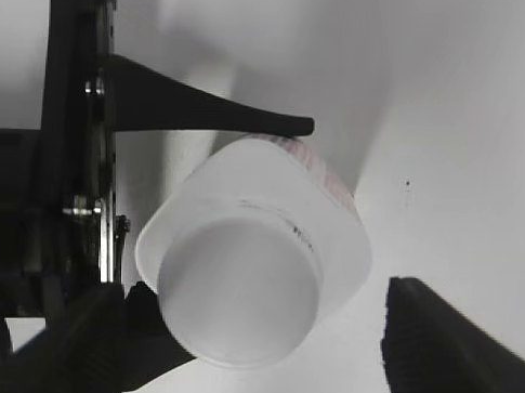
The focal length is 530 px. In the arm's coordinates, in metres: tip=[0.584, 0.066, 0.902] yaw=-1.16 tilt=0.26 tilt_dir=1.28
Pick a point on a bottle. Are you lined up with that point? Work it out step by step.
Bottle: at (256, 249)
Where the gripper would land: (258, 315)
Offset right in the picture ~ -0.001 m
Offset up in the picture ~ 0.016 m
Picture right, in the arm's axes = (cos(yaw), sin(yaw)) = (cos(-1.16), sin(-1.16)) = (0.399, -0.917)
Picture up, in the arm's axes = (-sin(yaw), cos(yaw)) = (0.917, 0.399)
Move = offset right * picture right + offset up * picture up = -0.001 * (0.399, -0.917) + 0.016 * (0.917, 0.399) = (0.014, 0.007) m
Target = tip + move = (0.584, 0.066) + (0.014, 0.007) = (0.598, 0.073) m
Distance to move = sqrt(0.014**2 + 0.007**2) = 0.016 m
Lined up (within 0.02 m)? 0.016 < 0.02, so yes
